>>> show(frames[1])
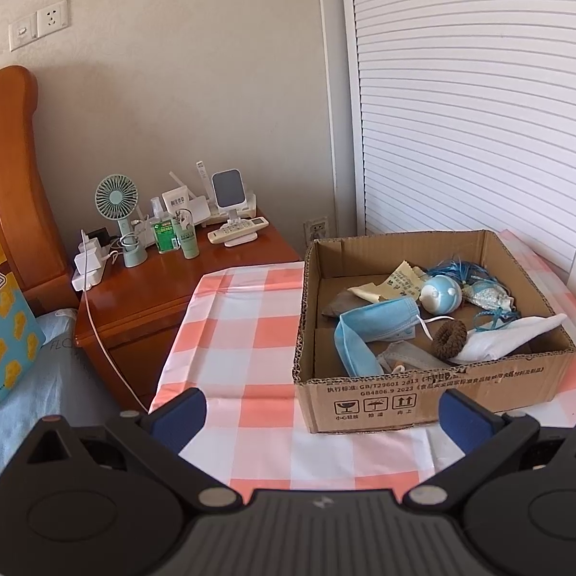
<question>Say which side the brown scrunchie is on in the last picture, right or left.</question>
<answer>right</answer>
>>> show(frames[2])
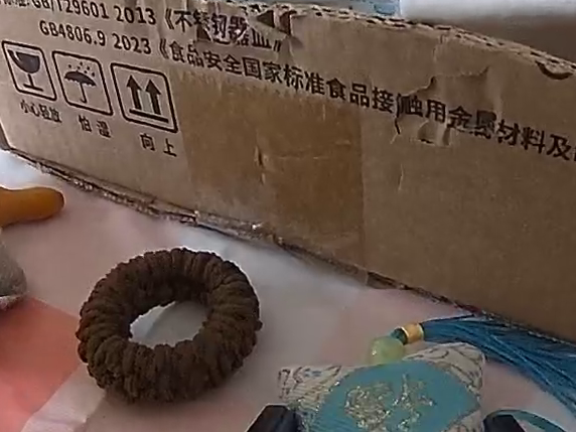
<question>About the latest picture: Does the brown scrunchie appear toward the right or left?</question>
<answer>left</answer>
